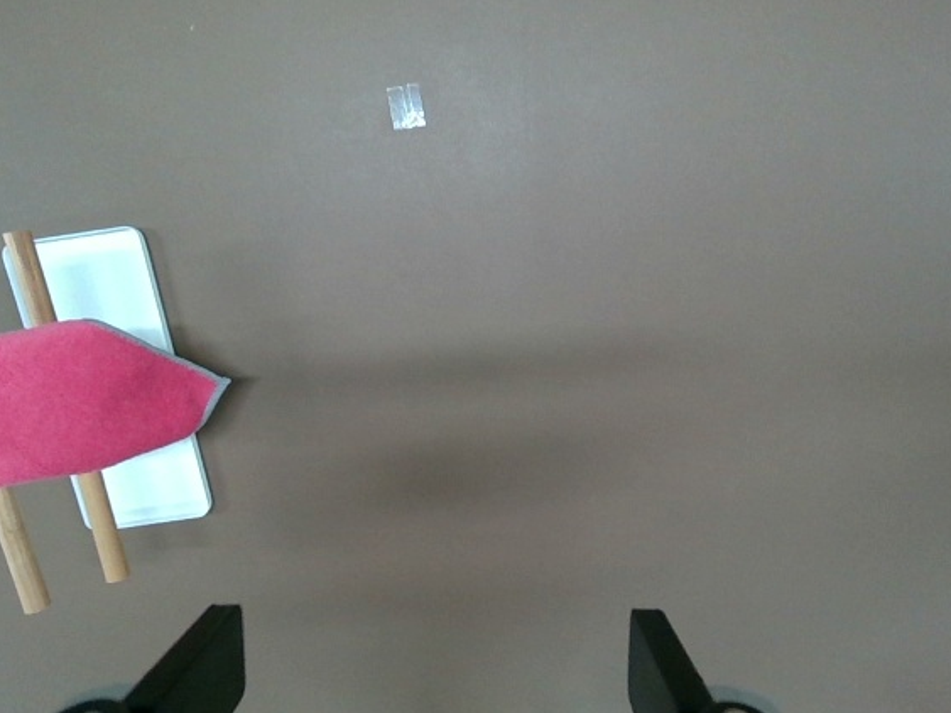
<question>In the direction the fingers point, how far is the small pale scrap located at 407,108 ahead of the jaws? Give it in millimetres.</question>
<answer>341 mm</answer>
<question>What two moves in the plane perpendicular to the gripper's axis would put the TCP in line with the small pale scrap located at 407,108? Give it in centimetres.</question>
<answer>4.5 cm left / 22.8 cm up</answer>
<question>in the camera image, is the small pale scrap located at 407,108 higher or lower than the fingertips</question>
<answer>higher</answer>
